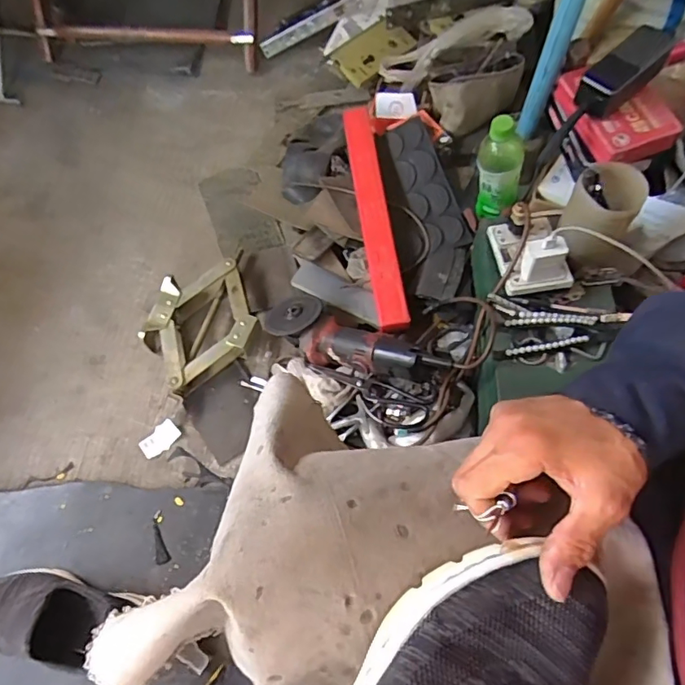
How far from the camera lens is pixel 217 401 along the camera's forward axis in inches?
31.94

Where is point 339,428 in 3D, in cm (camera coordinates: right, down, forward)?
(-0.5, 12.3, 74.6)

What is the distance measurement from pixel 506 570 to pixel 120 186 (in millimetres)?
944

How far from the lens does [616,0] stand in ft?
2.17

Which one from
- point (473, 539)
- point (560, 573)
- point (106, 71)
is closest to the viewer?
point (560, 573)

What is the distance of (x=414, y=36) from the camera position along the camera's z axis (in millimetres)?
898

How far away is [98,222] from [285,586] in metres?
0.84

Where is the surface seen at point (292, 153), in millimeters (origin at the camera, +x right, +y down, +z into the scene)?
(-93, -344, 958)

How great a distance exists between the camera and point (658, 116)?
64.0 cm

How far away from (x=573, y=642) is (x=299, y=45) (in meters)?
1.02

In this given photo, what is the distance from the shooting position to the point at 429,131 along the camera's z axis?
0.84 meters

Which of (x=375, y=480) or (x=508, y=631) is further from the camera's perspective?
(x=375, y=480)

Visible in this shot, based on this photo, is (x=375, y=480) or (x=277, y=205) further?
(x=277, y=205)

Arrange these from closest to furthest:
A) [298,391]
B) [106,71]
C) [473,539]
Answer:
[473,539] < [298,391] < [106,71]

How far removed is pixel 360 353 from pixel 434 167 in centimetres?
33.3

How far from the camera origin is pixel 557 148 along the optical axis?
2.311 ft

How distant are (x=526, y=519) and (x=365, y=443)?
417 mm

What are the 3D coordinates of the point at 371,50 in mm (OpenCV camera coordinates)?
(49, -500, 908)

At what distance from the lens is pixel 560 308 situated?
66.6cm

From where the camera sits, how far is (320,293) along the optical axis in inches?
33.07

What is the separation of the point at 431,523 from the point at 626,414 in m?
0.14

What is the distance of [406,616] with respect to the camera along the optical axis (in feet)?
1.01
